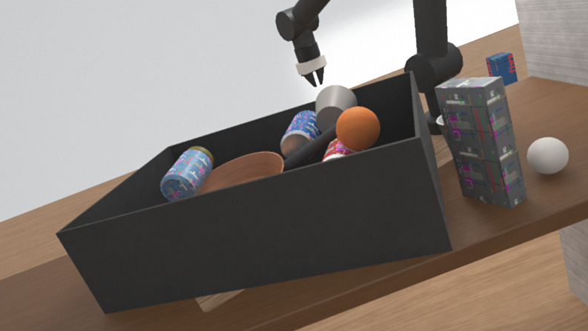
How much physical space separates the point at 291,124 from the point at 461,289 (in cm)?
103.5

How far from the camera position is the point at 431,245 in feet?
2.001

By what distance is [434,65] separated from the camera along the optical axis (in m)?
0.941

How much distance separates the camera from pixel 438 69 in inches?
37.19

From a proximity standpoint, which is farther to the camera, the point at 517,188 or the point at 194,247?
the point at 194,247

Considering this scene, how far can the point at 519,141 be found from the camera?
83.5 centimetres

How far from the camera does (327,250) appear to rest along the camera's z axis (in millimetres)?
649

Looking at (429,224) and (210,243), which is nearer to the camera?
(429,224)

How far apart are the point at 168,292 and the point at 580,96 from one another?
89.0 cm

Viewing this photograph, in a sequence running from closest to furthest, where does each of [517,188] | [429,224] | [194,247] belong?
[429,224], [517,188], [194,247]

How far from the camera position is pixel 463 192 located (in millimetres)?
722

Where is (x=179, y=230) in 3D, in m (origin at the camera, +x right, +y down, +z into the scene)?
(-0.175, 0.099, 0.692)

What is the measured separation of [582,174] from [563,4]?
0.467m

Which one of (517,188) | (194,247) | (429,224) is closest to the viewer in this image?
(429,224)

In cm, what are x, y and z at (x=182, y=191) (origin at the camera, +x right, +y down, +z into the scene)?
(-20.4, 4.7, 83.0)

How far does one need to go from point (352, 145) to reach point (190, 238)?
29.2cm

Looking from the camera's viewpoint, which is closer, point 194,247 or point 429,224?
point 429,224

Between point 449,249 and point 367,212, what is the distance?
122mm

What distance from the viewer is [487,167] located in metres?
0.648

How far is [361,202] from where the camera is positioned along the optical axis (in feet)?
1.989

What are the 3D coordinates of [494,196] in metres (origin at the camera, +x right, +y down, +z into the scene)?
(0.297, 0.046, 0.663)

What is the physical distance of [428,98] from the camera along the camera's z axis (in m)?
1.007

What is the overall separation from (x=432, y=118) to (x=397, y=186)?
0.488m
